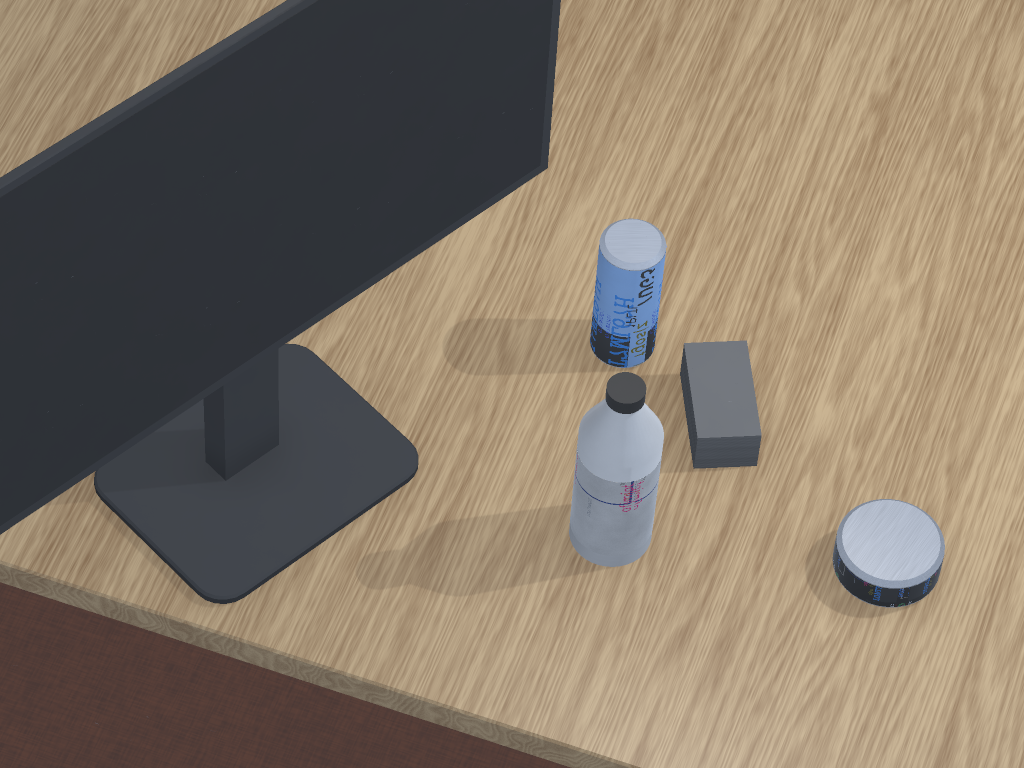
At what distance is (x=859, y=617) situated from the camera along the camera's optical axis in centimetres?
302.0

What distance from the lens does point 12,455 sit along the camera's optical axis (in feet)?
9.154

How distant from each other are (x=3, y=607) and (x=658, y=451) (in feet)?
3.987

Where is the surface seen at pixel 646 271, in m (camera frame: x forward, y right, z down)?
(3.059, 0.106, -0.089)

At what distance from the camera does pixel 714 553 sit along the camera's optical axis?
3051 mm

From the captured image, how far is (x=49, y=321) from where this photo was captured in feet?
8.898

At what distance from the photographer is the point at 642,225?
3.077 metres

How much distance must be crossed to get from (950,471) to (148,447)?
641mm

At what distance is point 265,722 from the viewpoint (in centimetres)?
389.8

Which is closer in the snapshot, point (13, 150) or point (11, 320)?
point (11, 320)

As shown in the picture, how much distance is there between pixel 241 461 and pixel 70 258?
416mm

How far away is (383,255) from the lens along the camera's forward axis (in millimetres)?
2989

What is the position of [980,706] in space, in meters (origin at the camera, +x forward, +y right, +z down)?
(2.974, 0.359, 0.247)

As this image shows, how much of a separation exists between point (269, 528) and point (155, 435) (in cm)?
12.8

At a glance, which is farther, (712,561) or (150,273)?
(712,561)

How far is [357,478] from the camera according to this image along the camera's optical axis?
3.067 meters

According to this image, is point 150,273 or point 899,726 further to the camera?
point 899,726
